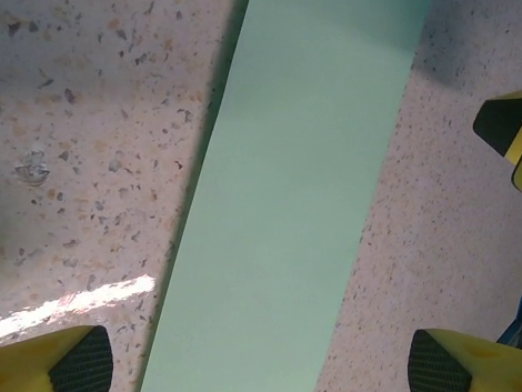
Q: Teleop check — nudging the hand 7 cm forward, would it still be short of the paper @ x=338, y=7? Answer yes or no.
A: Yes
Q: Before grasping the paper @ x=338, y=7, does the gripper need to go left? Answer yes or no.
A: No
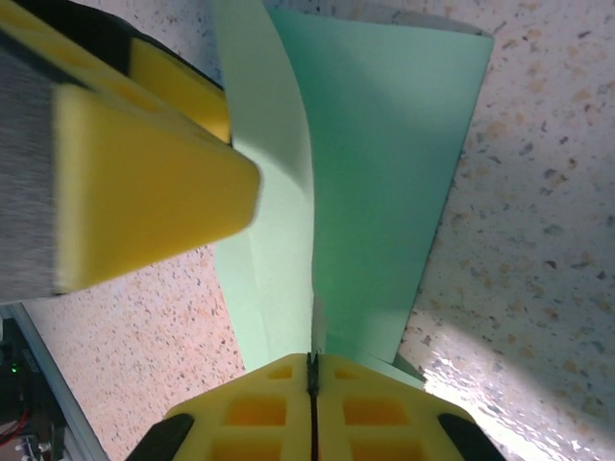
Q: Teleop check — nudging the hand 8 cm forward, would it still be short of the paper @ x=382, y=95? Answer yes or no.
A: No
Q: Before grasping the paper @ x=382, y=95, does the gripper need to go left? Answer yes or no.
A: No
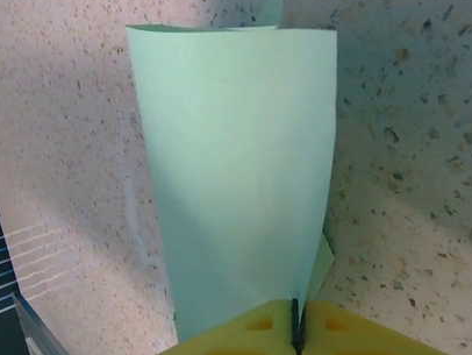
Q: Teleop check — nudging the hand 7 cm forward, would it still be short of the paper @ x=237, y=101? Answer yes or no.
A: No
Q: Before grasping the paper @ x=237, y=101, does the gripper need to go left? Answer yes or no.
A: Yes
